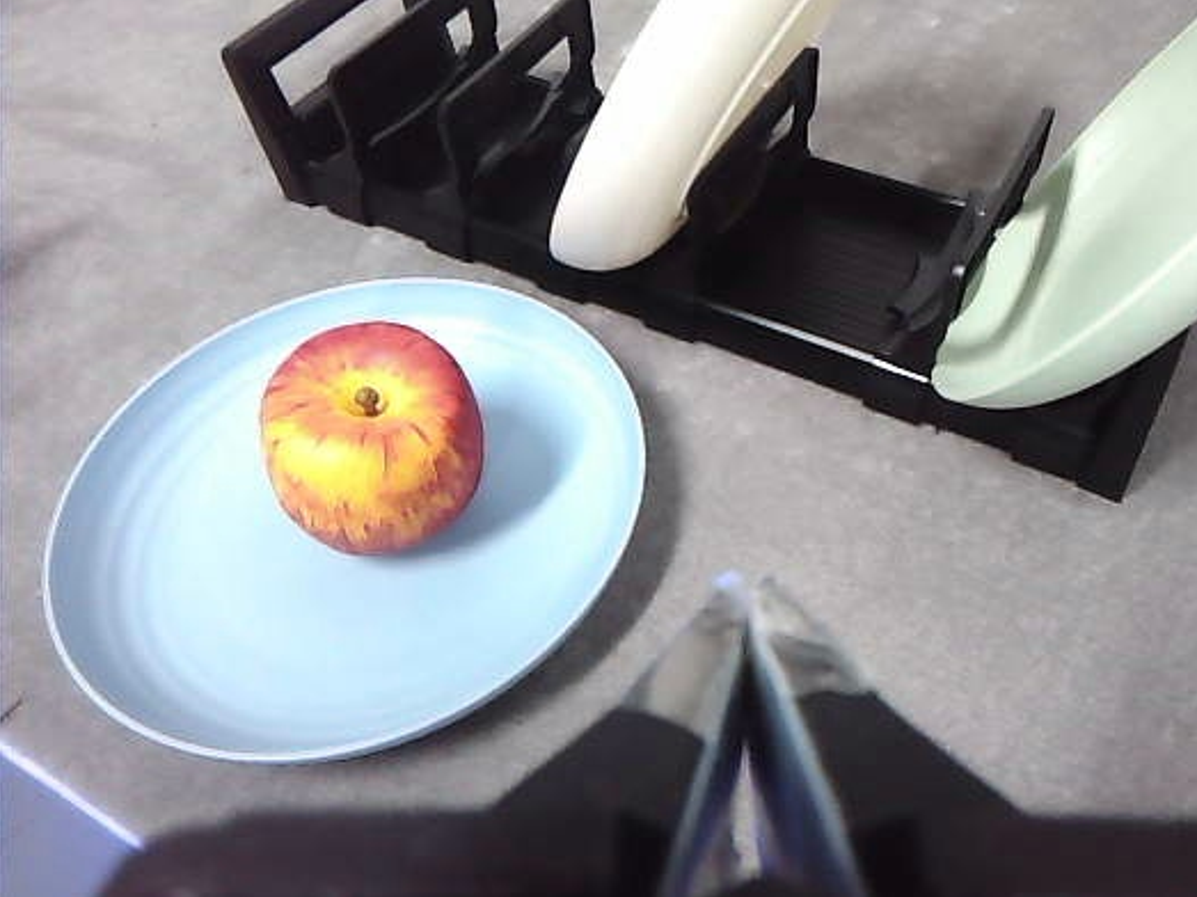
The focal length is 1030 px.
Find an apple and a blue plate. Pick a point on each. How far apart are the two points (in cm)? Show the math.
Apple: at (371, 415), depth ≈ 32.3 cm
Blue plate: at (230, 634), depth ≈ 33.8 cm
Gap across the image ≈ 8.8 cm
Depth gap = 33.8 - 32.3 = 1.5 cm
Total distance = √(gap across the image² + depth gap²) = √(8.8² + 1.5²) = 8.9 cm
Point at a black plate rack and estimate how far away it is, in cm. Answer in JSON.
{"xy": [813, 266], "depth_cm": 44.9}
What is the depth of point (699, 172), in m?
0.366
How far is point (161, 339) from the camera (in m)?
0.439
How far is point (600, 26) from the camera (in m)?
0.586
